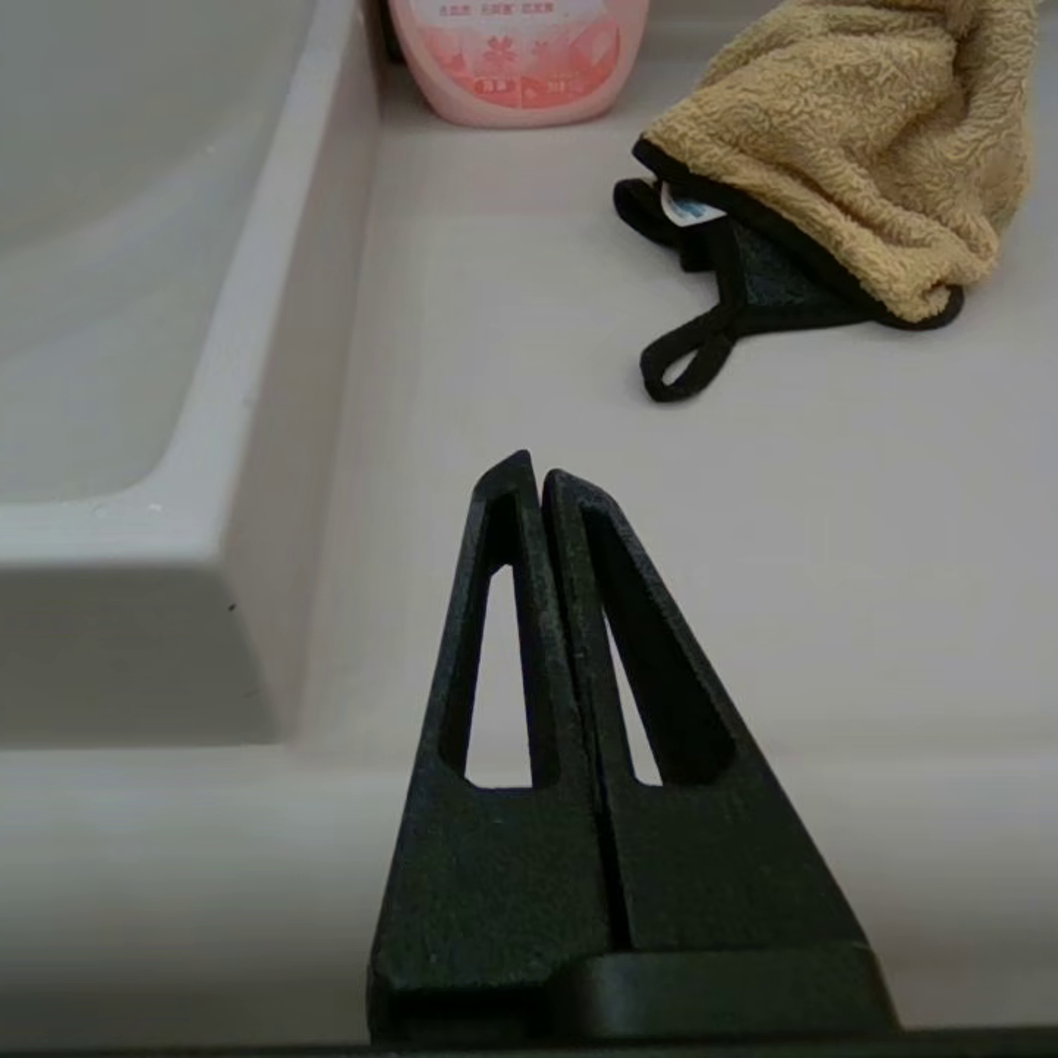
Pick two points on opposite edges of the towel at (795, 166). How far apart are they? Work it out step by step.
Actual span ≈ 12.1 cm
Endpoints: (647, 166), (1029, 166)
Apparent span = 1029 - 647 = 382 px
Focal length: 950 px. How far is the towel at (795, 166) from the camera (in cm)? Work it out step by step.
Depth = focal length * actual span / apparent span = 950 * 12.1 / 382 = 30.1 cm
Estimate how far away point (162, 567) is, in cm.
17.4
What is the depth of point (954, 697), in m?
0.214
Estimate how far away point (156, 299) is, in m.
0.358
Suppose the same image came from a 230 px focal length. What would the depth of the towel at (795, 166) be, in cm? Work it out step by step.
Depth = focal length * actual span / apparent span = 230 * 12.1 / 382 = 7.3 cm
